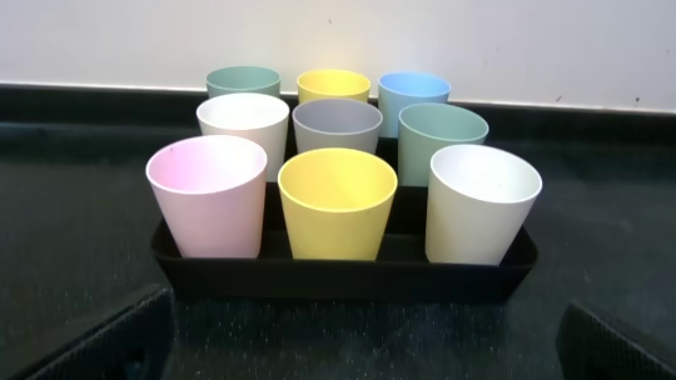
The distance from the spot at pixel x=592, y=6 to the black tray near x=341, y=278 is 40.6 centimeters.
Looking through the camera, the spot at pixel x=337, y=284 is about 26.7 centimeters away.
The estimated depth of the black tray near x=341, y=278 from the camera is 26.3 centimeters.
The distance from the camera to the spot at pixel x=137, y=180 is 40.2 centimeters.
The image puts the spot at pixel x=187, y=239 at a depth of 25.8 centimeters.
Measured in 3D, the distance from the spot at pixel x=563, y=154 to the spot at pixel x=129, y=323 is 51.8 centimeters.
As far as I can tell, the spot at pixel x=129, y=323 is 8.1 centimeters from the camera.
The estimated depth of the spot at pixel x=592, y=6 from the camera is 42.8 centimeters.
